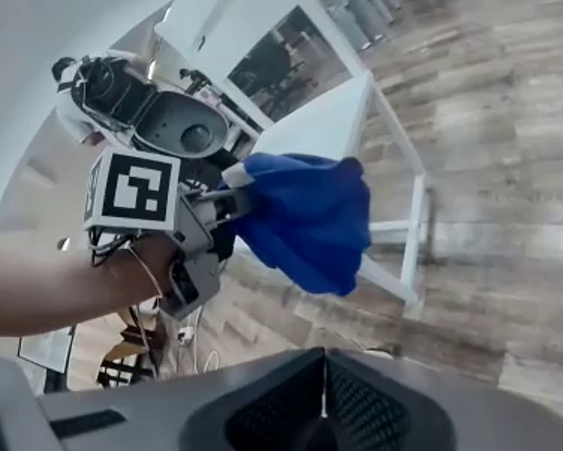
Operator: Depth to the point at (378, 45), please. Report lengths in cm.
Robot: Somewhere near 151.1 centimeters.
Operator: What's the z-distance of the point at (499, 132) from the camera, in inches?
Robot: Around 19.4 inches.
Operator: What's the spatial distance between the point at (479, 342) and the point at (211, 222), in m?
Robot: It's about 0.576 meters.
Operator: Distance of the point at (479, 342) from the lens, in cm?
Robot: 34.1 centimeters.
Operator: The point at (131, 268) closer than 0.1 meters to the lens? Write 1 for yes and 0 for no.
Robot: 0
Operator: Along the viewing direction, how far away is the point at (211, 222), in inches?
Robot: It's about 9.2 inches away.
